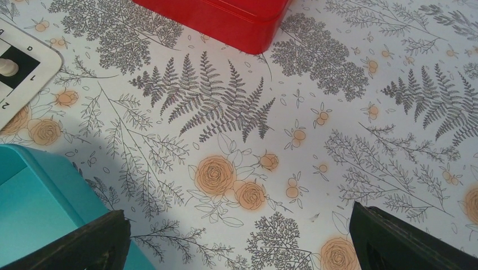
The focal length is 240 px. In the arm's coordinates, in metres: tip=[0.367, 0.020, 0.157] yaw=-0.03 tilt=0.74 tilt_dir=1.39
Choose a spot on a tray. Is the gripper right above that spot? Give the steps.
Tray: pixel (28, 208)
Going straight down, the gripper lands at: (226, 214)
Error right in the picture ≈ -0.182 m
Error up in the picture ≈ 0.005 m
Picture right, in the arm's axes = (cos(yaw), sin(yaw)) = (cos(-0.03), sin(-0.03)) = (1.000, -0.030)
Picture up, in the arm's axes = (-sin(yaw), cos(yaw)) = (0.030, 1.000)
Move = error right · picture right + error up · picture up = -0.182 · (1.000, -0.030) + 0.005 · (0.030, 1.000) = (-0.182, 0.010) m
Target = tip + move = (0.367, 0.020) + (-0.182, 0.010) = (0.185, 0.030) m
Distance to move = √((-0.182)² + 0.010²) = 0.182 m
Lined up (within 0.02 m)? 0.182 ≥ 0.02, so no
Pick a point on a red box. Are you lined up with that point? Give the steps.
Red box: pixel (225, 17)
Going straight down, the gripper lands at: (226, 214)
Error right in the picture ≈ -0.008 m
Error up in the picture ≈ 0.188 m
Picture right, in the arm's axes = (cos(yaw), sin(yaw)) = (cos(-0.03), sin(-0.03)) = (1.000, -0.030)
Picture up, in the arm's axes = (-sin(yaw), cos(yaw)) = (0.030, 1.000)
Move = error right · picture right + error up · picture up = -0.008 · (1.000, -0.030) + 0.188 · (0.030, 1.000) = (-0.002, 0.188) m
Target = tip + move = (0.367, 0.020) + (-0.002, 0.188) = (0.365, 0.208) m
Distance to move = √((-0.002)² + 0.188²) = 0.188 m
Lined up (within 0.02 m)? 0.188 ≥ 0.02, so no
